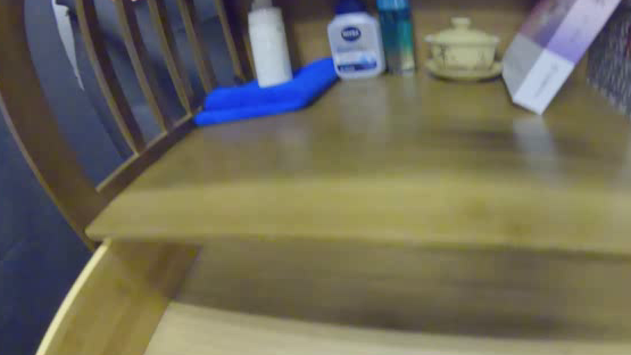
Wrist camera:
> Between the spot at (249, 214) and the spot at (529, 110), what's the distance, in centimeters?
25.1 centimeters.
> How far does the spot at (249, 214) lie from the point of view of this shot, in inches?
8.8 inches.
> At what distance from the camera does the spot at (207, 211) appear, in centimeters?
24.1 centimeters.
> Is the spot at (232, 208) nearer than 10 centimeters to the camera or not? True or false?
False.
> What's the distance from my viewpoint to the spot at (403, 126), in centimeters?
28.6 centimeters.
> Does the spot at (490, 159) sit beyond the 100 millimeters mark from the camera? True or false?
True.
